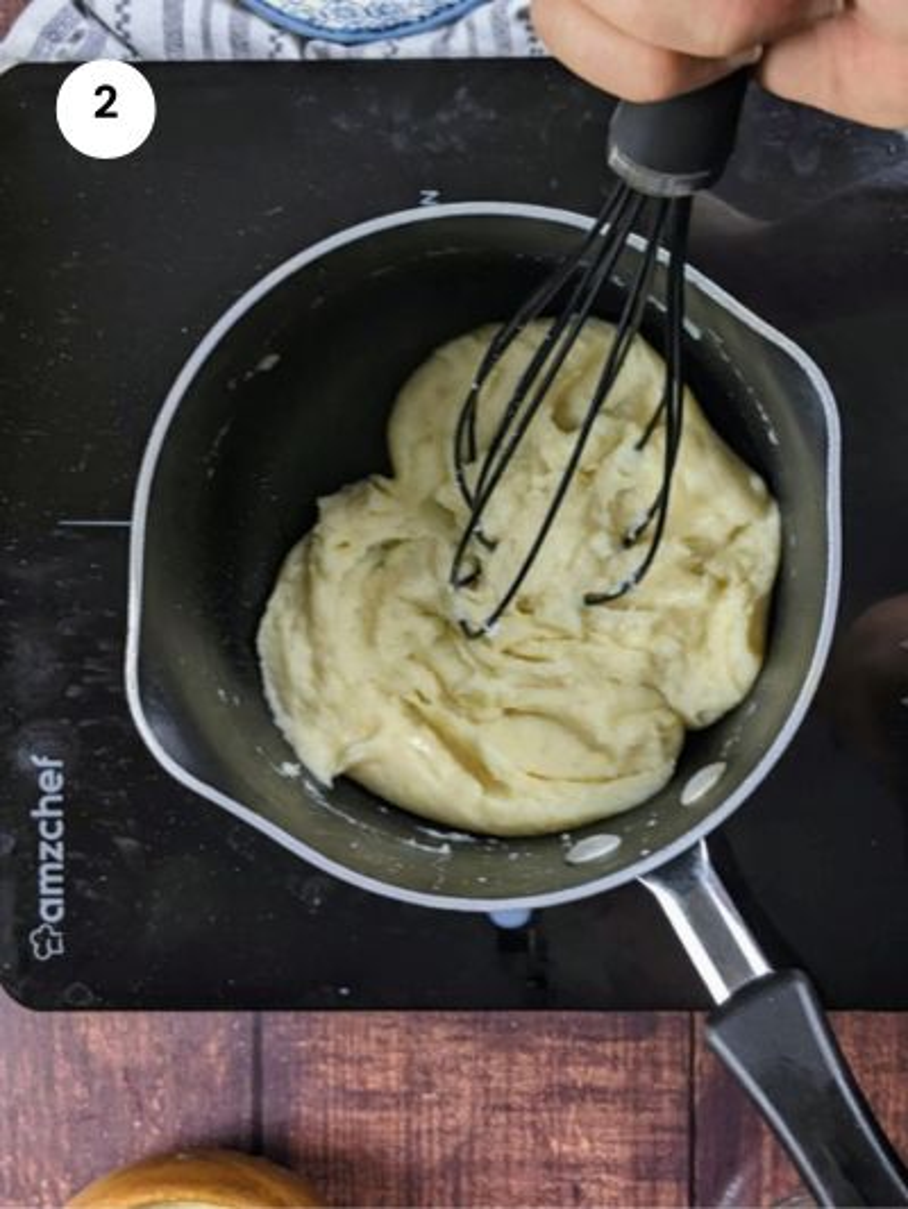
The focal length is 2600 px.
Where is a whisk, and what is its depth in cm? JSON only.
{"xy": [663, 223], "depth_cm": 58.7}
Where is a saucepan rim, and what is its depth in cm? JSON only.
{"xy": [296, 842], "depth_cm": 64.7}
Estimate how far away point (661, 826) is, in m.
0.653
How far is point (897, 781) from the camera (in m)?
0.661
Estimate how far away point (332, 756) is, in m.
0.674
